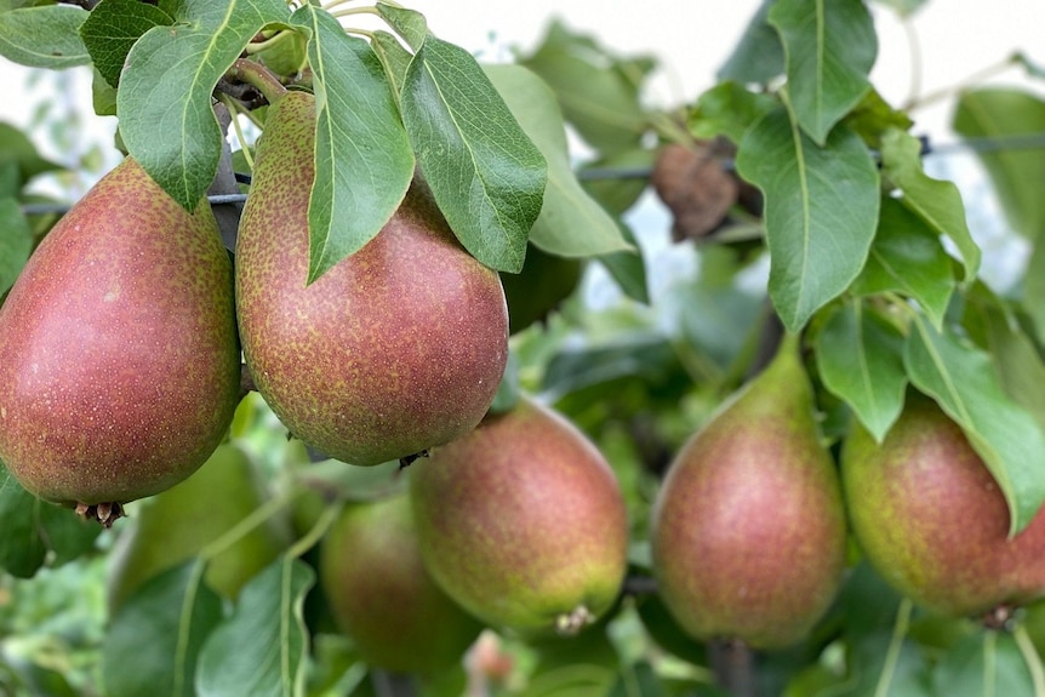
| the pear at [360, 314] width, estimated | 6 centimetres |
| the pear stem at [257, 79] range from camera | 49 centimetres |
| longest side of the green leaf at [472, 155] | 6 centimetres |
